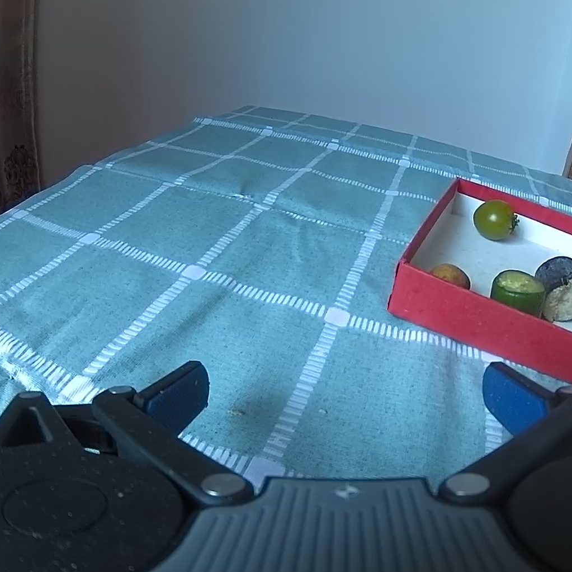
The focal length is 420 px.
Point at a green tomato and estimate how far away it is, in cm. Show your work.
Pixel: (493, 218)
Opposite edges: (484, 202), (505, 237)
Size in the image = √((505 - 484)² + (237 - 202)²) = 41 px
Physical size ≈ 3.4 cm
Distance = focal length × physical size / size in the image = 420 × 3.4 / 41 = 34.8 cm
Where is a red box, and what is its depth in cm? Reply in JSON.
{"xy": [468, 316], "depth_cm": 21.2}
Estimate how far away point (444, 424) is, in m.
0.174
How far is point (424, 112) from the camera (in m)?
0.816
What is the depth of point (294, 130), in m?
0.567
